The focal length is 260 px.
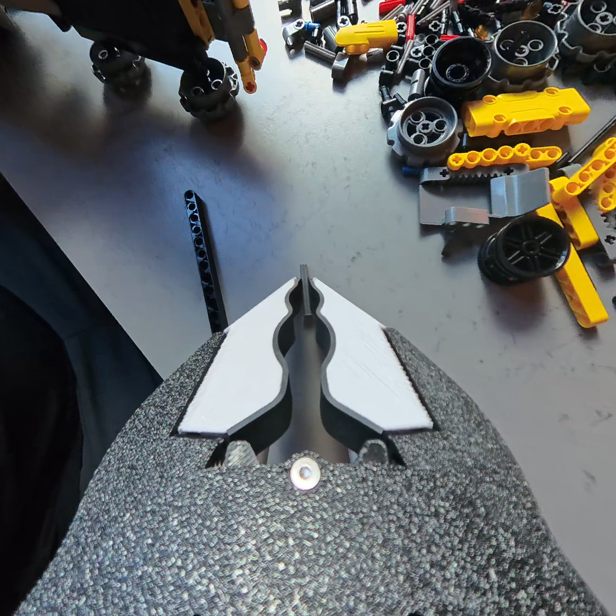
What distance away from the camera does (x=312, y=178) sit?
16.2 centimetres

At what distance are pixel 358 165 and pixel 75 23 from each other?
190mm

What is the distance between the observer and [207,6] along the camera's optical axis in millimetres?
130

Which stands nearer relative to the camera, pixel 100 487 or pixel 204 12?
pixel 100 487

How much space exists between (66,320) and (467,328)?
0.381 meters

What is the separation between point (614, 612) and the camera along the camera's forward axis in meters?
0.116

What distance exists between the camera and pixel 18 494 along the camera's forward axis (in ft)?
0.689

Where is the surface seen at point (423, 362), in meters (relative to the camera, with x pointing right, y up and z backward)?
(0.037, -0.018, -0.084)

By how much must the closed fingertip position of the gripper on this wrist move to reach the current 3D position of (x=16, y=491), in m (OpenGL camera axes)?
(-0.236, -0.163, -0.057)

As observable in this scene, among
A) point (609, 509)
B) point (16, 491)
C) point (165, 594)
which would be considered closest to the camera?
point (165, 594)

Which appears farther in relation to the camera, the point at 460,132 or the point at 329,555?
the point at 460,132

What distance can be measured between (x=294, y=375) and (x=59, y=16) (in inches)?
10.03

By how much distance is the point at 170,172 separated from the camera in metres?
0.177

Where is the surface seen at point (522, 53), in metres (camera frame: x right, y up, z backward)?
(0.118, 0.140, -0.142)

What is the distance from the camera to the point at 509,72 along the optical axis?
139 mm

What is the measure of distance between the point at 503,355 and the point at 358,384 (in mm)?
106

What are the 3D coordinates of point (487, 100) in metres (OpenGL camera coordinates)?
(0.099, 0.115, -0.143)

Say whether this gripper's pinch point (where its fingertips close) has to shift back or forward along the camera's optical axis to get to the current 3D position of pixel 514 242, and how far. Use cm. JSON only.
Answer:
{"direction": "back", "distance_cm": 2.7}

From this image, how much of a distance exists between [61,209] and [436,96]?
10.14 inches

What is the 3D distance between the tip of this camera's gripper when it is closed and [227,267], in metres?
0.052

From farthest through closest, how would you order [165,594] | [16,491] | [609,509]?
[16,491] → [609,509] → [165,594]

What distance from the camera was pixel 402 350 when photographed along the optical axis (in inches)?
3.46

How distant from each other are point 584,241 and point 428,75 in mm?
127

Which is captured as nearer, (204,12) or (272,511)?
(272,511)

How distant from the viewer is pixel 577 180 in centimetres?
12.6

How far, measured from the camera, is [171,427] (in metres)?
0.064

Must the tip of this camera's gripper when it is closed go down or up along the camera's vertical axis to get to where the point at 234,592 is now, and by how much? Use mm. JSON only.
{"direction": "down", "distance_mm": 56}
